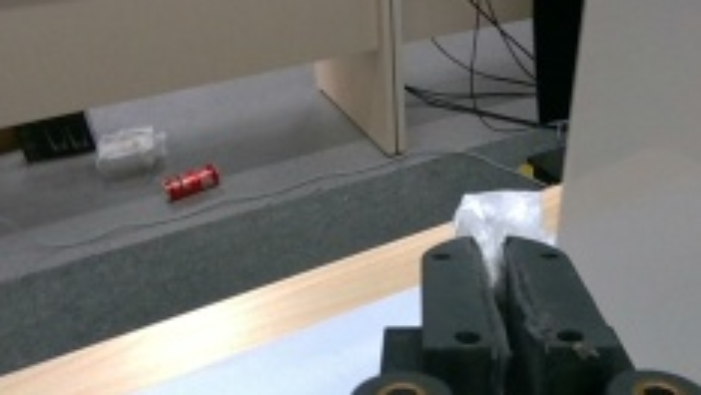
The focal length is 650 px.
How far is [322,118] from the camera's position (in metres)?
2.144

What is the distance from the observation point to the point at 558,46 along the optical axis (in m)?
1.540

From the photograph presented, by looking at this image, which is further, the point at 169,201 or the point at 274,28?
the point at 169,201

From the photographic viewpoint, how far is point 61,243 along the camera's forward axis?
5.525 feet

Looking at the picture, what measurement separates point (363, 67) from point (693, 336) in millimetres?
1768

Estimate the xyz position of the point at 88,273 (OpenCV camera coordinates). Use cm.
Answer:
(-59.2, 17.8, 156.8)

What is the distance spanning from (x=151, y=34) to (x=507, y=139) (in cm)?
100.3

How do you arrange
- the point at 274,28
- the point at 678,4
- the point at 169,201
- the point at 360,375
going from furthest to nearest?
the point at 169,201
the point at 274,28
the point at 360,375
the point at 678,4

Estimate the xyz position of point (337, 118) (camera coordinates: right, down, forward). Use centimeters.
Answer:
(-3.5, -25.2, 213.7)

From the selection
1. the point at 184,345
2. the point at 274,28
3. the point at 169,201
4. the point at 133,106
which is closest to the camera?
the point at 184,345

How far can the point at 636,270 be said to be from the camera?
198 mm

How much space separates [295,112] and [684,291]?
80.50 inches

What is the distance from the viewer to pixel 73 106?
152.7cm

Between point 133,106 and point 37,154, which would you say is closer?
point 37,154

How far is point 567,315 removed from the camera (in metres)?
0.082

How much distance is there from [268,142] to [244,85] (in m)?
0.440

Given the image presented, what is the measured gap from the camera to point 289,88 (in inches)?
92.51

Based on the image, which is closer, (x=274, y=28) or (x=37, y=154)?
(x=274, y=28)

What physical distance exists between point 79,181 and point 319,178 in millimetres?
668

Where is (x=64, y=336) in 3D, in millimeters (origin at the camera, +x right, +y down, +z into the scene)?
(-582, 290, 1405)

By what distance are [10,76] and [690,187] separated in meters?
1.519

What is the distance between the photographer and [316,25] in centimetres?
162.7

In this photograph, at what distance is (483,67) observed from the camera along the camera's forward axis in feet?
7.400
